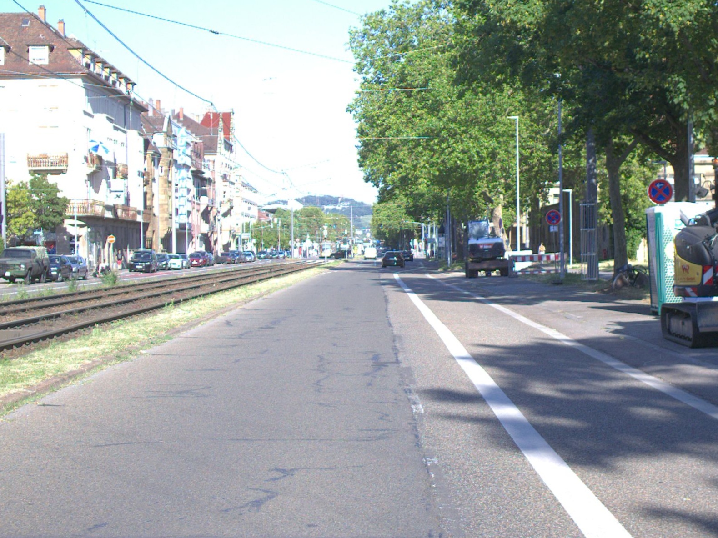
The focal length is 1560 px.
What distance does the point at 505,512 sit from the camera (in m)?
9.17

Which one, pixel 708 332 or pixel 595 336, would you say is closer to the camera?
pixel 708 332

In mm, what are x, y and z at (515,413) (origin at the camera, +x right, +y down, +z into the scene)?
(1467, 1351, 14624)

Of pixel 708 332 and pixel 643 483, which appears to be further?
pixel 708 332

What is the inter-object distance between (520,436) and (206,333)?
1465 centimetres

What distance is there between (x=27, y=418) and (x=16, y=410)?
0.14 m

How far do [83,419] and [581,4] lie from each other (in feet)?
81.2

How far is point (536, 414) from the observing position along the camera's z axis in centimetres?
1462

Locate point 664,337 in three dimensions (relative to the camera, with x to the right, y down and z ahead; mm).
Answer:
(5040, 1120, 25725)

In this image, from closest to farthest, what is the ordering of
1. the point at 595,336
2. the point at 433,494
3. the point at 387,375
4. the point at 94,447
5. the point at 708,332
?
the point at 433,494
the point at 94,447
the point at 387,375
the point at 708,332
the point at 595,336

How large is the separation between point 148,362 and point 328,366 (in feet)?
7.72

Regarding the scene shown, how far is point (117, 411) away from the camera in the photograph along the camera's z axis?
14692mm

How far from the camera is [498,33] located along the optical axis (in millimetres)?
43645

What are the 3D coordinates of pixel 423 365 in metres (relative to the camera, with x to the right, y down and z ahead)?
(0.84, 1.24, 20.24)

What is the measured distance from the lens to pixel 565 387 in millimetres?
17551

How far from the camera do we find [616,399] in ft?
53.8

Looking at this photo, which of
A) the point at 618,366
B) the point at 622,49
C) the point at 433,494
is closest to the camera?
the point at 433,494

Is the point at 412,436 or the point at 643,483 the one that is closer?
the point at 643,483

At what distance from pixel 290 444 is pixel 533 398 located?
4.58m

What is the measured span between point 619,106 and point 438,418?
2953 centimetres

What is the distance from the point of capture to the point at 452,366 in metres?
20.1

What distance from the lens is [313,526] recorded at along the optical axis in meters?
8.65

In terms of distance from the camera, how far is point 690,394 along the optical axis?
1720 cm
